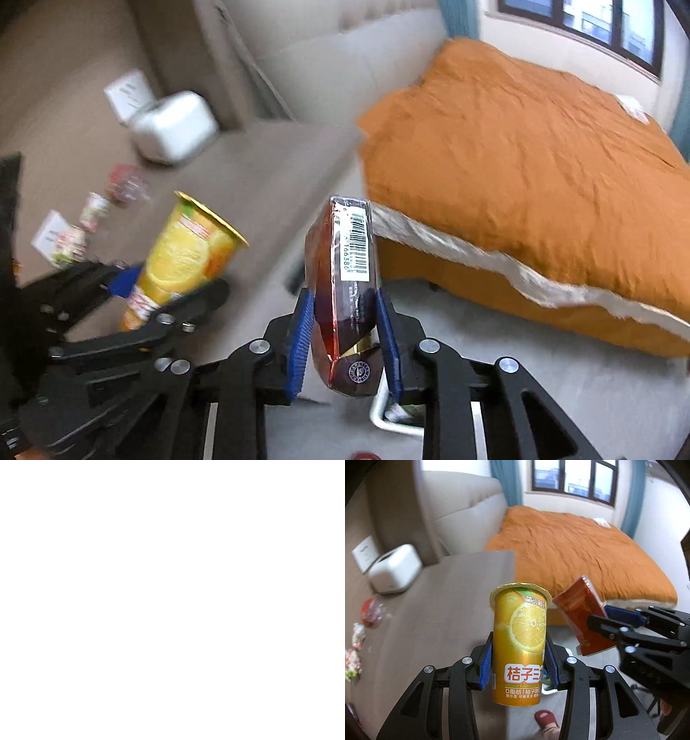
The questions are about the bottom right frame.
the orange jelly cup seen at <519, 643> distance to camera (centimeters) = 8.4
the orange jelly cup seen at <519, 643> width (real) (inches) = 1.5
